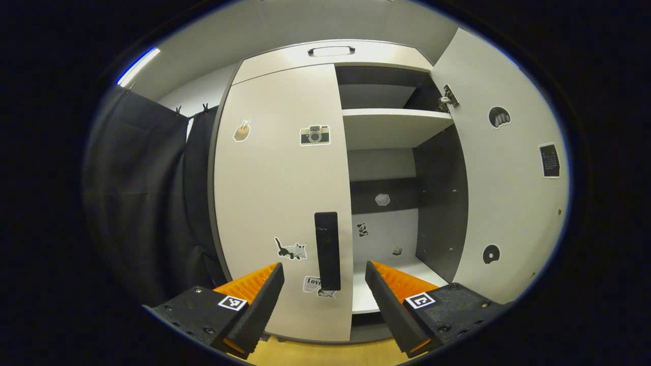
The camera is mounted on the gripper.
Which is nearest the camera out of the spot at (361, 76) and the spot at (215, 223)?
the spot at (215, 223)
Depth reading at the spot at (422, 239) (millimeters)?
439 mm
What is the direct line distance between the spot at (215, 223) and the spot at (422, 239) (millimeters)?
581 mm
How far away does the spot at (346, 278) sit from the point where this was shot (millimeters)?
232 mm
